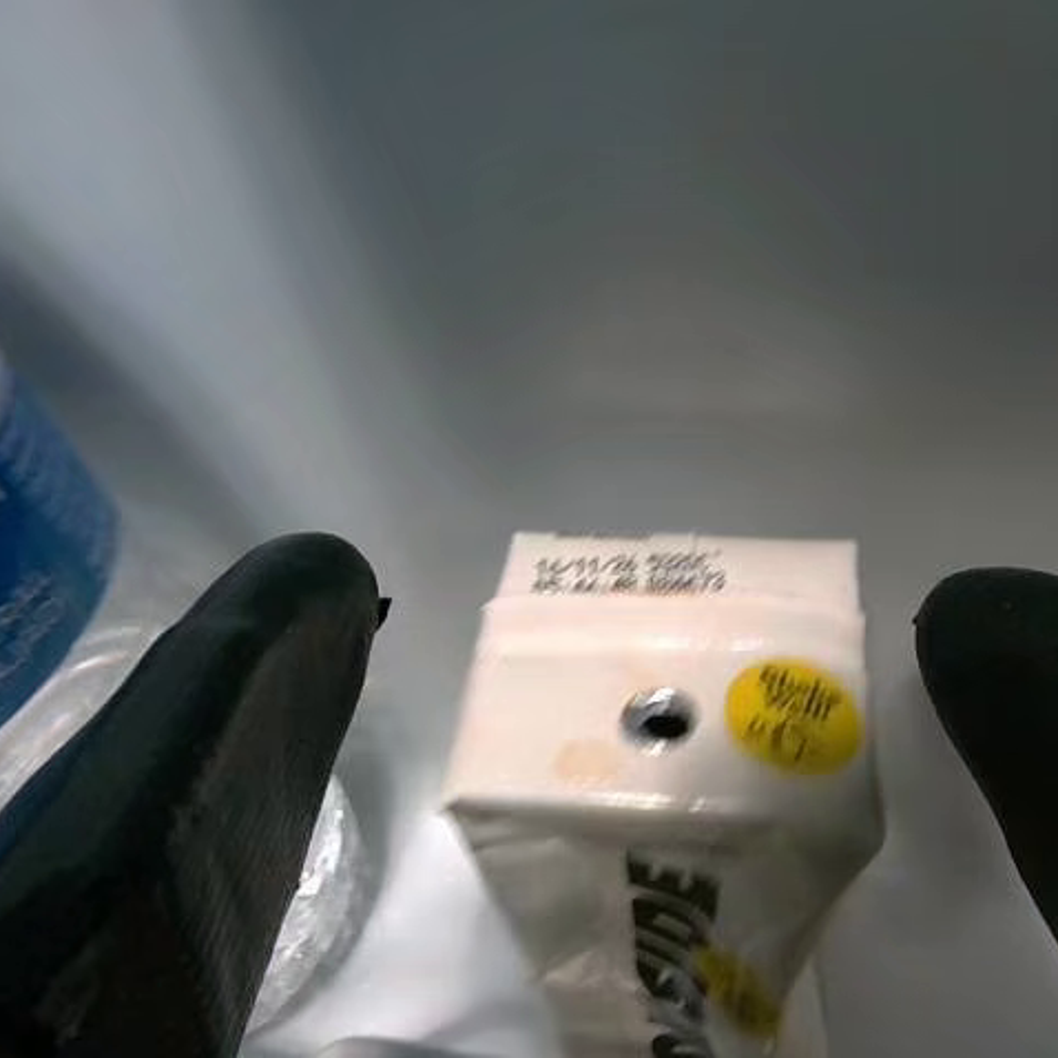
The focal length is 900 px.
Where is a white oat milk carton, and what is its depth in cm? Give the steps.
Position in the image: (662, 791)
Edge pixels: (448, 795), (877, 795)
Span in pixels = 877 - 448 = 429 px
Physical span ~ 3.8 cm
Depth = focal length * physical span / span in pixels = 900 * 3.8 / 429 = 8.0 cm
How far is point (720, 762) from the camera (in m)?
0.08
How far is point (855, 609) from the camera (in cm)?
8.6
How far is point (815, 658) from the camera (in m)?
0.08
